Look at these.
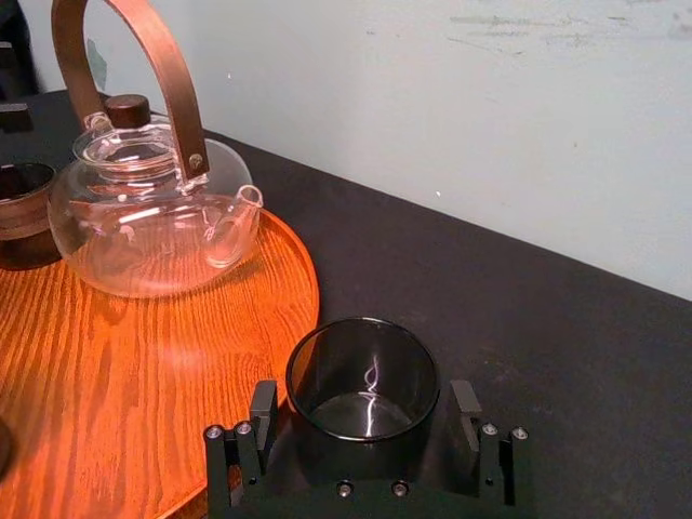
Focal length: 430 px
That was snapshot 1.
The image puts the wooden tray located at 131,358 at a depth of 26 centimeters.
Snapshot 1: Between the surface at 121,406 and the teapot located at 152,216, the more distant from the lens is the teapot located at 152,216.
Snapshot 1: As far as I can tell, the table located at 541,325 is 28 centimeters from the camera.
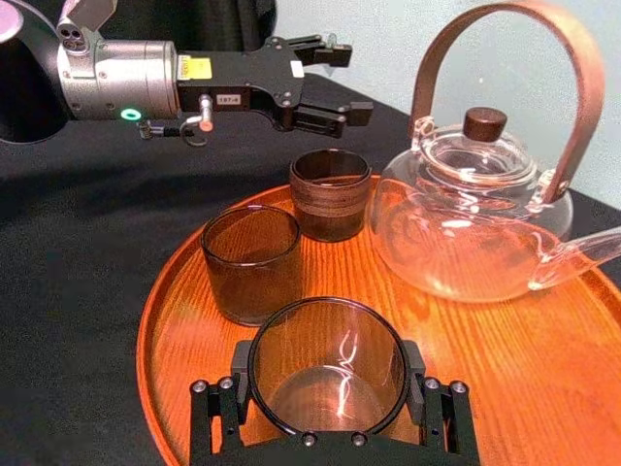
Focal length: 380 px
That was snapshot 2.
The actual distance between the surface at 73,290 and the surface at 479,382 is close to 31 centimeters.
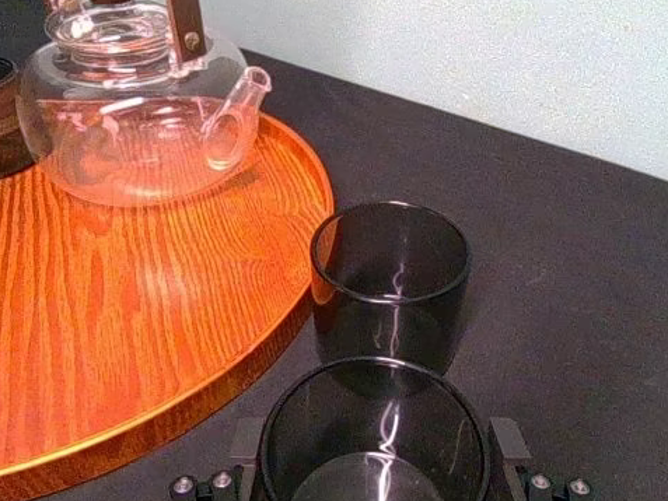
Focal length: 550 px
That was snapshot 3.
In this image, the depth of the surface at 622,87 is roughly 36 centimeters.
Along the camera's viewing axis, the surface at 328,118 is 44 centimeters out.
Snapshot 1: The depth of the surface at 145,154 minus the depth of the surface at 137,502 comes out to 8 centimeters.
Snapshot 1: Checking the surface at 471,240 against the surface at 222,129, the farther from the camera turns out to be the surface at 222,129.
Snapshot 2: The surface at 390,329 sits 18 centimeters from the camera.
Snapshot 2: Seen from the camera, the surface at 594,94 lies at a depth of 20 centimeters.
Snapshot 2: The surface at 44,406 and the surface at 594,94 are 36 centimeters apart.
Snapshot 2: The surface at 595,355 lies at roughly 24 centimeters from the camera.
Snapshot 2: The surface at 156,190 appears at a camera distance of 43 centimeters.
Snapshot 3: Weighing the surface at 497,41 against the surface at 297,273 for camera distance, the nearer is the surface at 297,273.
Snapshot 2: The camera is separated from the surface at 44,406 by 23 centimeters.
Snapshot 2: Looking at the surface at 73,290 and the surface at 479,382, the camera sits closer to the surface at 479,382.
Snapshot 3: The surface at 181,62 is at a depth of 30 centimeters.
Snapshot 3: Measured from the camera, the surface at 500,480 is 16 centimeters away.
